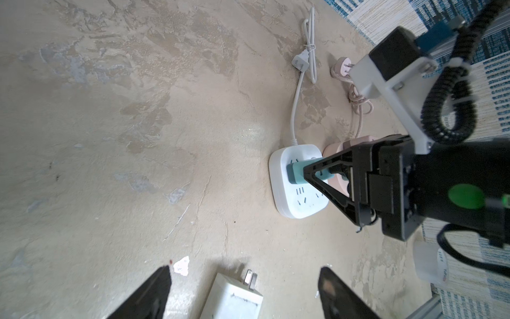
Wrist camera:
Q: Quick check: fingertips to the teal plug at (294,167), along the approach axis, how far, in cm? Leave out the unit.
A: 14
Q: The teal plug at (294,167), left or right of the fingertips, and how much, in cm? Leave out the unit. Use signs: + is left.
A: -7
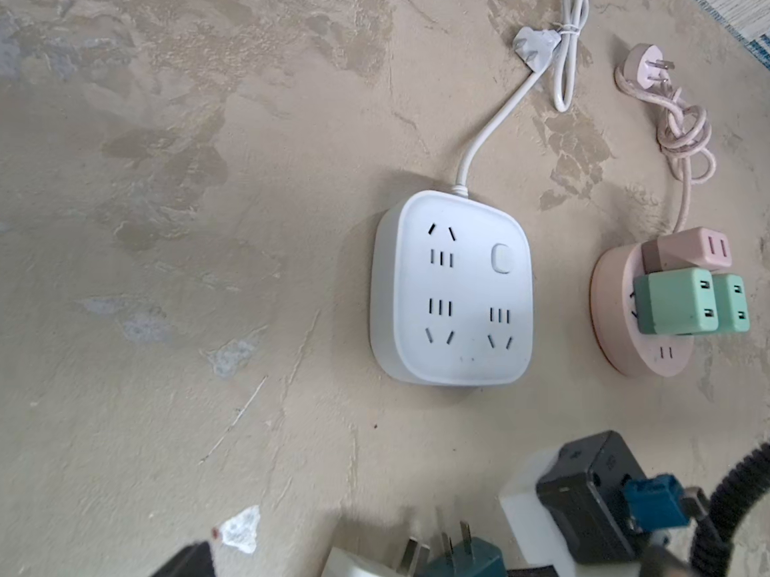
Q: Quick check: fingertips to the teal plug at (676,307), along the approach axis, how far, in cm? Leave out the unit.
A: 20
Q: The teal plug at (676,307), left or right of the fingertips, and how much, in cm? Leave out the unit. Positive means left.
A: -18
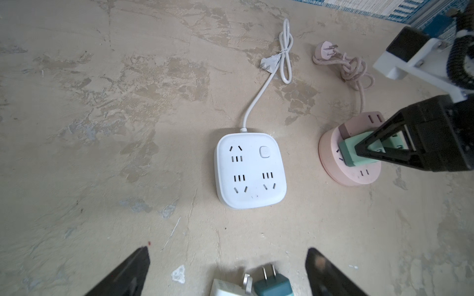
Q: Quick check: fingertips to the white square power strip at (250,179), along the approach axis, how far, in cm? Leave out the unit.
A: 12
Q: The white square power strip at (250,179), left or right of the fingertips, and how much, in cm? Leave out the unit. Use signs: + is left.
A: -3
